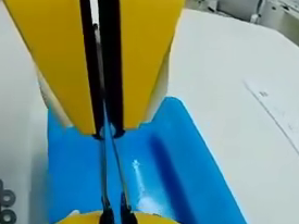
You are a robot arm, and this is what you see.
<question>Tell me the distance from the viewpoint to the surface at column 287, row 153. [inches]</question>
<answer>10.9 inches</answer>
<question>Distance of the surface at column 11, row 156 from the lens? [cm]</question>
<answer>18.6 centimetres</answer>
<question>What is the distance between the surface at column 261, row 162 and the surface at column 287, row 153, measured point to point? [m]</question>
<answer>0.061 metres</answer>
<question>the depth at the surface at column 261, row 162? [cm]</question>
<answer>25.5 centimetres</answer>
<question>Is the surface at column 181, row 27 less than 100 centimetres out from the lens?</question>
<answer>yes</answer>
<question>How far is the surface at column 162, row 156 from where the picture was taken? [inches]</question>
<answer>9.0 inches</answer>
